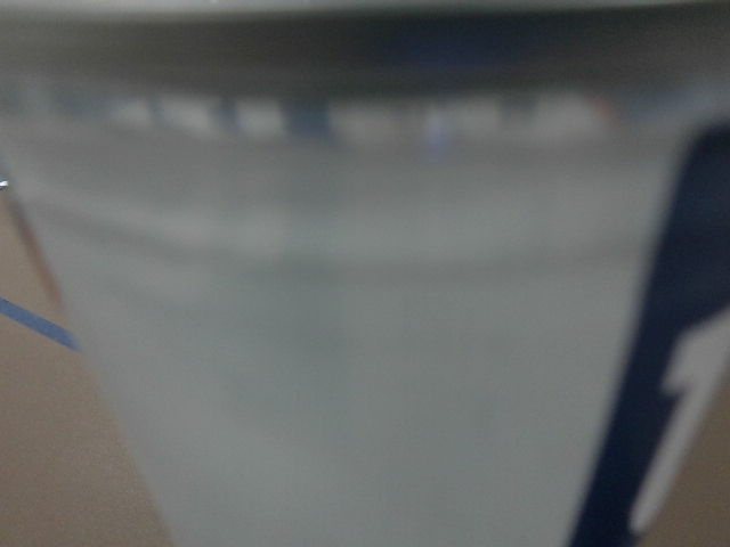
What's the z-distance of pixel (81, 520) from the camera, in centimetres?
22.9 centimetres
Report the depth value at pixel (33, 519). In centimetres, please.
22.9 centimetres
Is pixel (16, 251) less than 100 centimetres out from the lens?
Yes
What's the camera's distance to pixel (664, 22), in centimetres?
21.5 centimetres
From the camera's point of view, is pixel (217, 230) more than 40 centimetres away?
No
